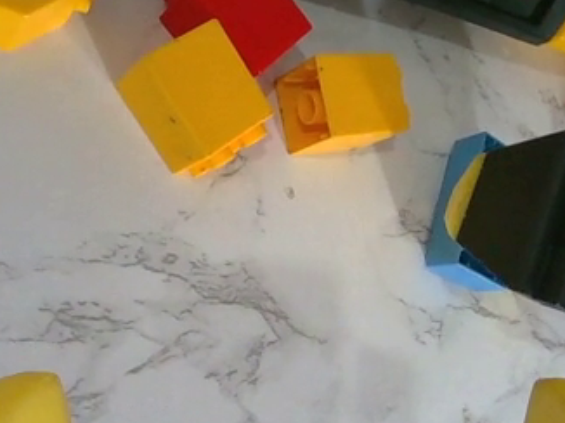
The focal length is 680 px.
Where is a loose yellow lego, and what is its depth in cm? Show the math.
Location: (193, 96)
Edge pixels: (161, 46), (233, 157)
Apparent size = sqrt((233 - 161)**2 + (157 - 46)**2) = 132 px
True size ~ 4.5 cm
Depth = focal length * true size / apparent size = 680 * 4.5 / 132 = 23.2 cm
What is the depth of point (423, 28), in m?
0.325
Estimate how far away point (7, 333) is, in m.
0.211
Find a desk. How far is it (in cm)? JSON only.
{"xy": [259, 361], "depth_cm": 25.4}
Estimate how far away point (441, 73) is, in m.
0.326
